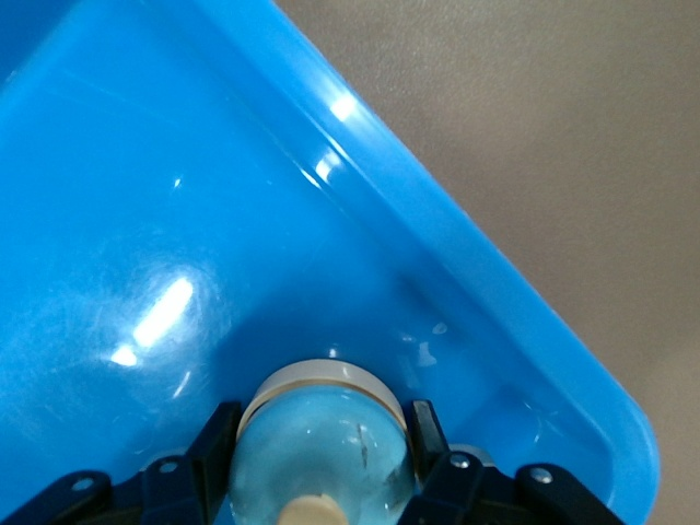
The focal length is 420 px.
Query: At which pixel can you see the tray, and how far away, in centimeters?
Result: (164, 164), 14.1 cm
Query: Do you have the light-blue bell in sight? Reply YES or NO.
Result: YES.
